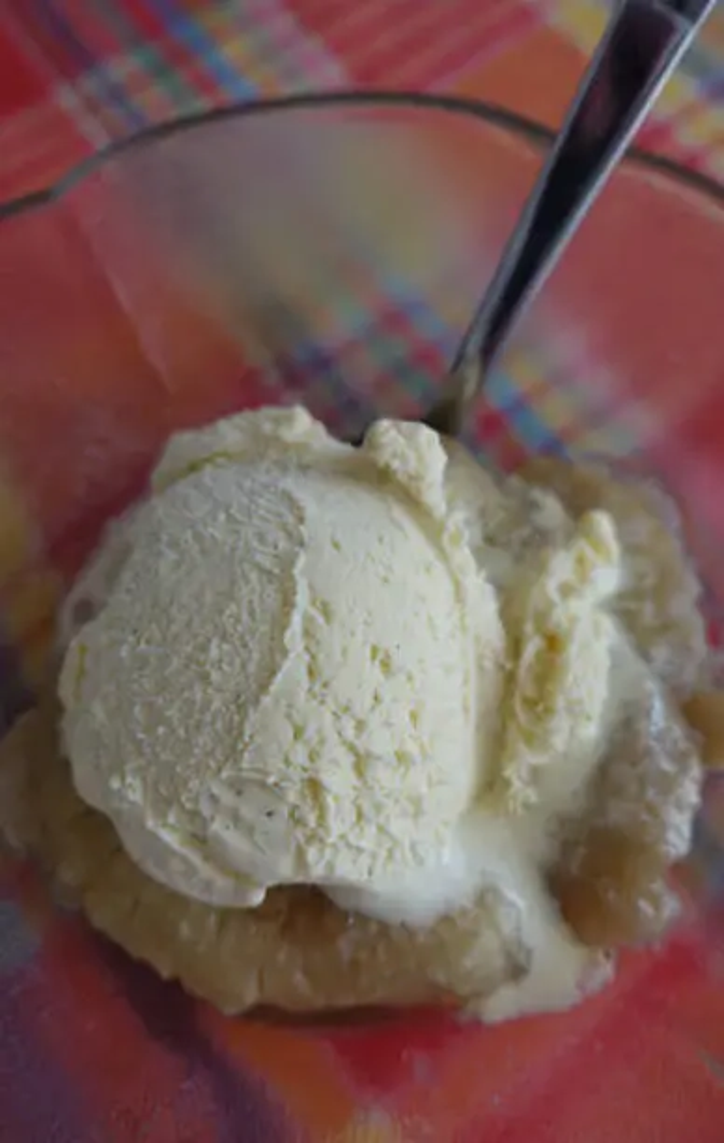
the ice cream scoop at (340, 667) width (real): 65 millimetres.
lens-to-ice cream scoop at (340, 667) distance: 229 millimetres.
